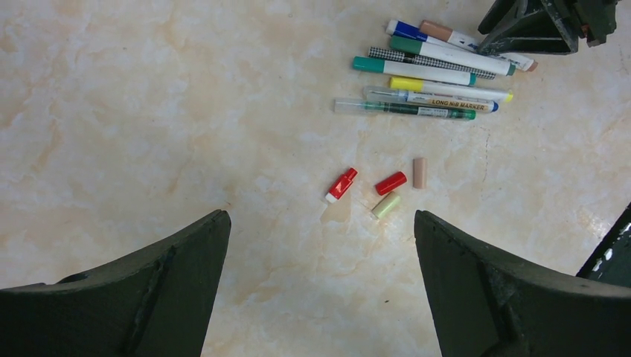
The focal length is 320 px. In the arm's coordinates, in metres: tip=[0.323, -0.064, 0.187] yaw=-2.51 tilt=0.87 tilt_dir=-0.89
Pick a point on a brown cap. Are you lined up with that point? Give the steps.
Brown cap: at (432, 29)
Where the gripper would land if it went straight down: (329, 197)
Offset right in the picture ≈ 0.100 m
Offset up in the picture ≈ 0.166 m
Picture right, in the arm's axes = (cos(yaw), sin(yaw)) = (cos(-2.51), sin(-2.51)) = (-0.807, -0.590)
Picture up, in the arm's axes = (-sin(yaw), cos(yaw)) = (0.590, -0.807)
Move = offset right · picture right + offset up · picture up = 0.100 · (-0.807, -0.590) + 0.166 · (0.590, -0.807) = (0.017, -0.193) m
Target = tip + move = (0.323, -0.064) + (0.017, -0.193) = (0.340, -0.257) m
Distance to move = √(0.017² + (-0.193)²) = 0.194 m
Lined up (within 0.02 m)? 0.194 ≥ 0.02, so no
